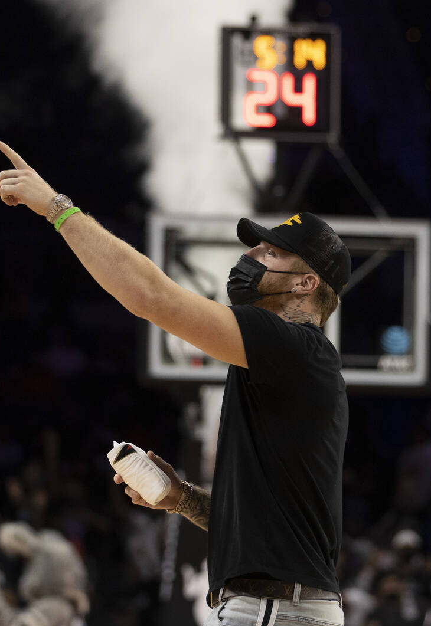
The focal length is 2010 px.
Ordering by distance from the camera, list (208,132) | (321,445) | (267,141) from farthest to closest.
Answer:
1. (208,132)
2. (267,141)
3. (321,445)

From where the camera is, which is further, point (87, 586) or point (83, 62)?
point (83, 62)

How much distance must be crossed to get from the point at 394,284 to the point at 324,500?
965cm

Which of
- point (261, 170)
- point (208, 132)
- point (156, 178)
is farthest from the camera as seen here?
point (156, 178)

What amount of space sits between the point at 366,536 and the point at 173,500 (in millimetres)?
16735

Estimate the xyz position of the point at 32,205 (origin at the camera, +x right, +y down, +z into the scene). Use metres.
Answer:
(-0.45, -0.27, 4.98)

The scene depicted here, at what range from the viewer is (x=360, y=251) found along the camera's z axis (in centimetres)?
1431

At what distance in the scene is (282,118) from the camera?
46.8 feet

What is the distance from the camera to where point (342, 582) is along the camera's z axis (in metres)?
18.5

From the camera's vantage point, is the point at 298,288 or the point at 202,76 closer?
the point at 298,288

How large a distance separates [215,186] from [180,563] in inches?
186

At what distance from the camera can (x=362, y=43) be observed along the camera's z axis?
83.5ft

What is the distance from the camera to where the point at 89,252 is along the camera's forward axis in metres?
4.83

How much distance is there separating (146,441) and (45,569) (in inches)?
451

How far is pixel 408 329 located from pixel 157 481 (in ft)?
29.8

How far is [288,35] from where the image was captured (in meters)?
14.4

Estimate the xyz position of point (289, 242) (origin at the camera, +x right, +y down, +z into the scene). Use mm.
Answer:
(202, -194, 5529)

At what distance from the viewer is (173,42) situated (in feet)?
71.1

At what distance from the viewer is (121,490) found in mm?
22501

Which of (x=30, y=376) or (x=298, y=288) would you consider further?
(x=30, y=376)

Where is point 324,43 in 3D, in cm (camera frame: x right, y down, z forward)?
(78, -194, 1447)

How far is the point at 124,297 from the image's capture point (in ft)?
15.7

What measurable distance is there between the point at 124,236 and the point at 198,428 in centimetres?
1354
